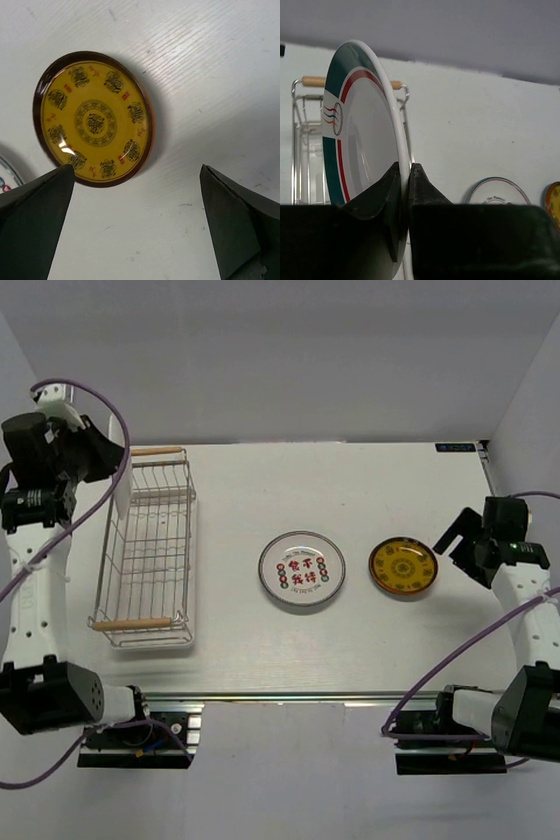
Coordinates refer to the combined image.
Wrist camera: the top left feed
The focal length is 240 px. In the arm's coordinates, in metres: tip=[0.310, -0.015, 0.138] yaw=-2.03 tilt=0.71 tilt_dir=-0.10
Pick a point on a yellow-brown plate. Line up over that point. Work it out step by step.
Yellow-brown plate: pixel (94, 118)
Going straight down, the gripper lands at: (173, 134)
Error right in the picture ~ -0.089 m
Error up in the picture ~ 0.015 m
Picture right, in the arm's axes = (cos(yaw), sin(yaw)) = (cos(-2.03), sin(-2.03)) = (-0.443, -0.896)
Picture up, in the arm's axes = (-sin(yaw), cos(yaw)) = (0.896, -0.443)
Move = error right * picture right + error up * picture up = -0.089 * (-0.443, -0.896) + 0.015 * (0.896, -0.443) = (0.053, 0.073) m
Goal = tip + move = (0.310, -0.015) + (0.053, 0.073) = (0.363, 0.058) m
Distance to move = sqrt(0.053**2 + 0.073**2) = 0.090 m
Lined up to begin with (within 0.02 m)? 0.090 >= 0.02, so no
